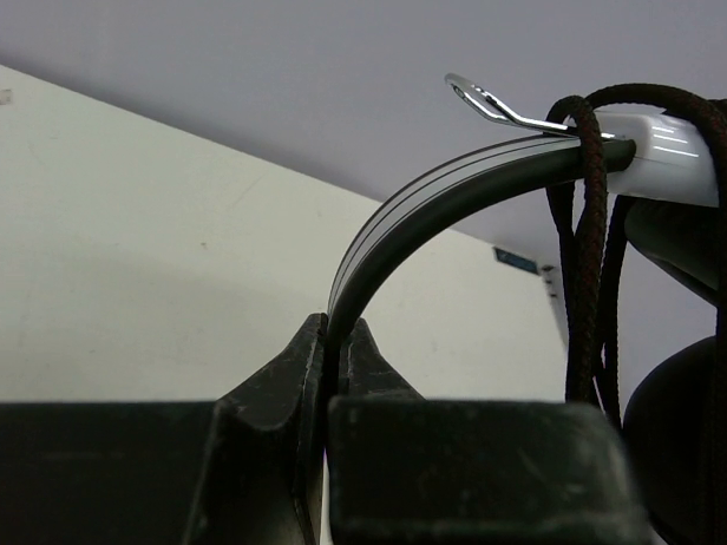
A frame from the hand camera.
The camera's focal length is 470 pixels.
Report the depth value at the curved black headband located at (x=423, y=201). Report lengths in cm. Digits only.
10.8

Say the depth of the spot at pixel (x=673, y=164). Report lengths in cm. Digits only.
9.8

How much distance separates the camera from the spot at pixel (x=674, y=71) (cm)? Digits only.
56.3

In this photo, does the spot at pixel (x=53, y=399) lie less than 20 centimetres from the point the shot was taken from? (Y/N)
N

